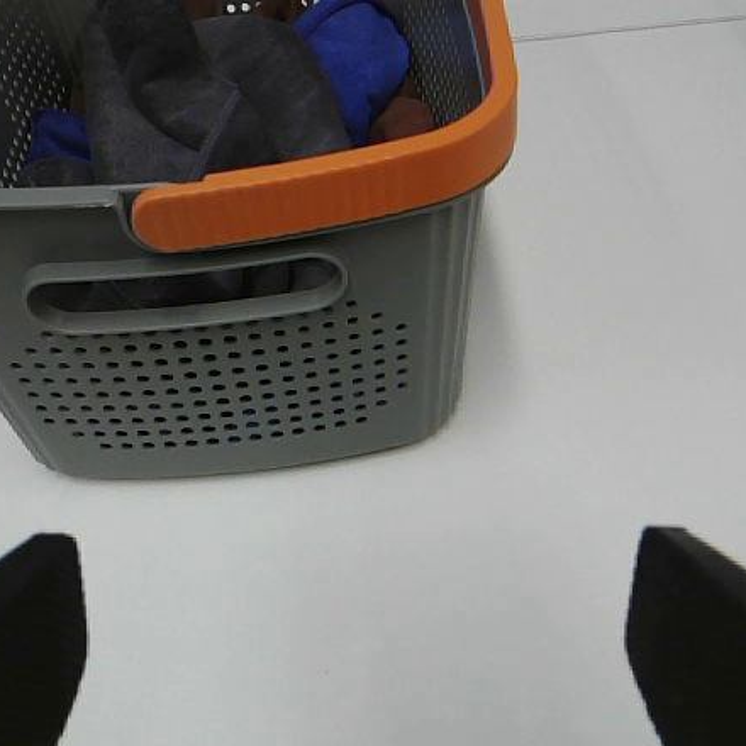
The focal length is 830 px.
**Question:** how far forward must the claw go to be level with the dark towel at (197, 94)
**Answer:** 0.417 m

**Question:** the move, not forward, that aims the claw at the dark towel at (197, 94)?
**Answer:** Left: 0.086 m / up: 0.049 m

